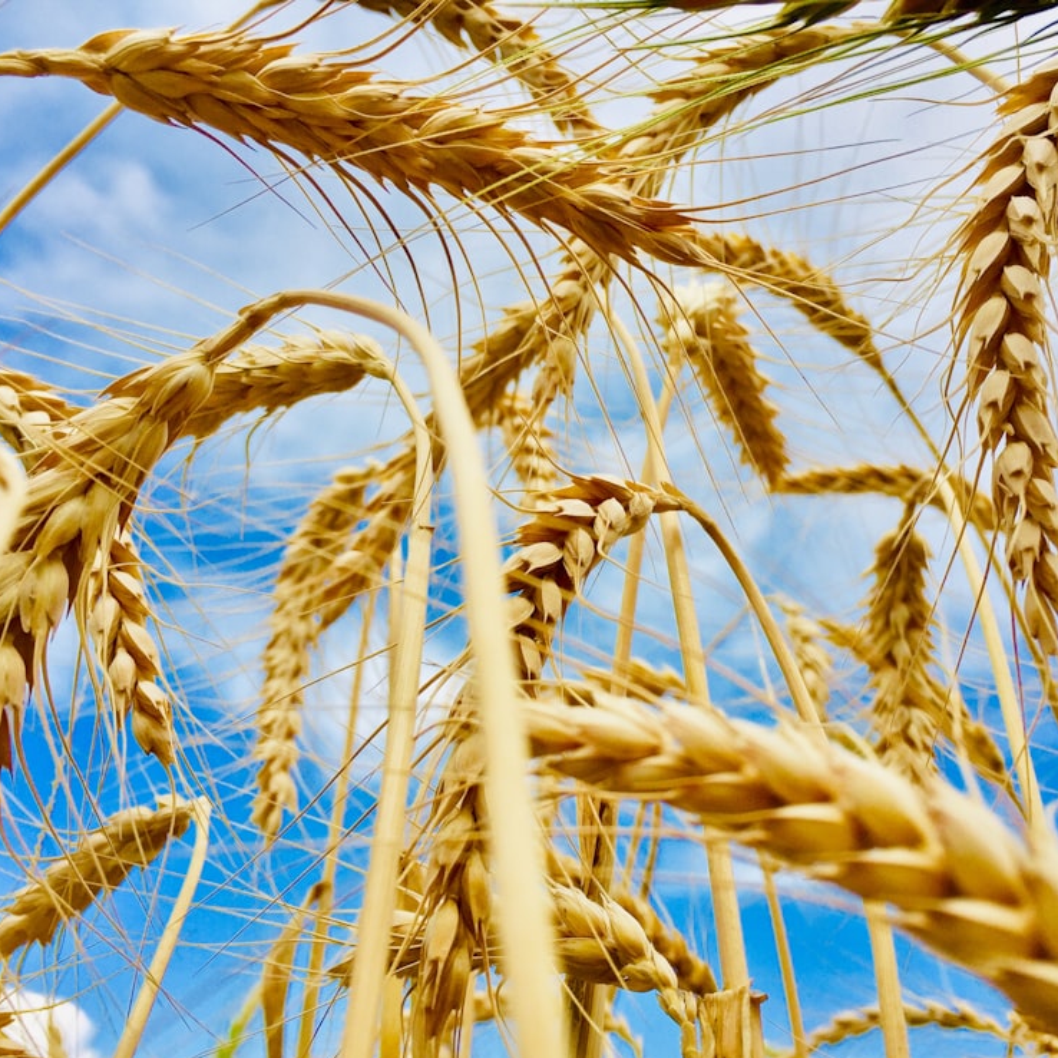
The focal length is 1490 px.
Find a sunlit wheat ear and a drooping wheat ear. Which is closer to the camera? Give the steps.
Sunlit wheat ear: pixel (460, 779), depth ≈ 21.0 cm
Drooping wheat ear: pixel (1020, 314), depth ≈ 24.9 cm
Compare the depths: 21.0 < 24.9
Closer to the camera: sunlit wheat ear
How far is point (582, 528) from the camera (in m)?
0.24
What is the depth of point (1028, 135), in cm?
25.9
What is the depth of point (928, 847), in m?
0.15
